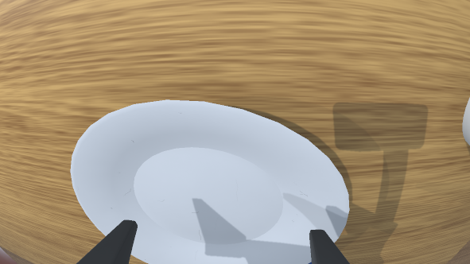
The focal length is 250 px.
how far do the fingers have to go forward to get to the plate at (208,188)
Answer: Approximately 51 mm.
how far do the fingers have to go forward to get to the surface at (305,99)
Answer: Approximately 56 mm.
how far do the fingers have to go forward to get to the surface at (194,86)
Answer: Approximately 56 mm.
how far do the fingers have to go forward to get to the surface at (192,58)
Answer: Approximately 57 mm.
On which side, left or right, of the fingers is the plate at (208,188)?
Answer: Left.
